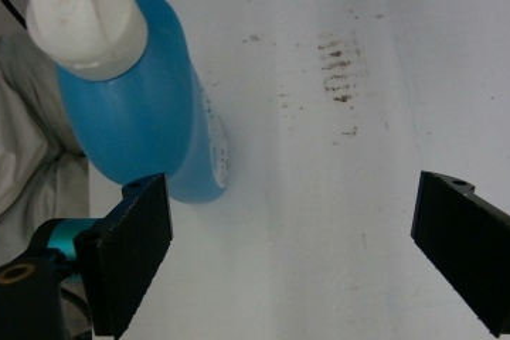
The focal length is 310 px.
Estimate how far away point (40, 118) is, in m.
0.417
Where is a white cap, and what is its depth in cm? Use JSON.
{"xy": [89, 31], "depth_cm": 9.0}
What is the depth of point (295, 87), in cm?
28.9
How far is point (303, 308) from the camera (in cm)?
25.7
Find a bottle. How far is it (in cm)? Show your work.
Position in the image: (148, 128)
Endpoints: (71, 123), (193, 68)
Size in the image = √((193 − 71)² + (123 − 68)²) = 134 px
True size ≈ 5.2 cm
Distance from the camera = focal length × true size / size in the image = 310 × 5.2 / 134 = 12.0 cm
